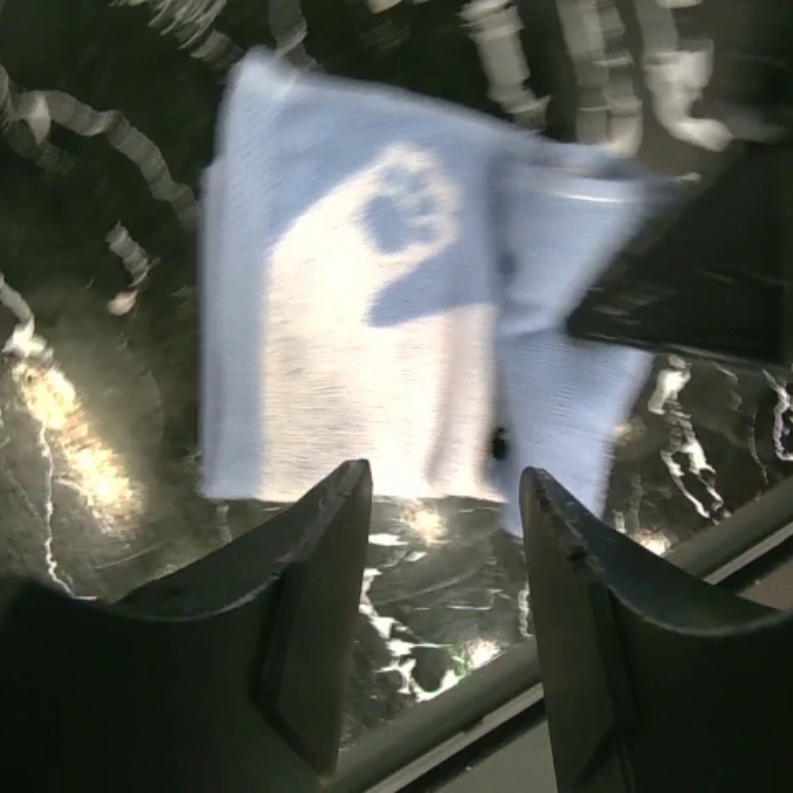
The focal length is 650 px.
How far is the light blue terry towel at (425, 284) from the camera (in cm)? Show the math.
Physical span ≈ 14.0 cm
Edge pixels: (401, 496), (446, 104)
Apparent span = √((446 - 401)² + (496 - 104)²) = 395 px
Depth = focal length · physical span / apparent span = 650 · 14.0 / 395 = 23.0 cm
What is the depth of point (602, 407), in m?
0.232
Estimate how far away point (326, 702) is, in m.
0.107
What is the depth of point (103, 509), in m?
0.216
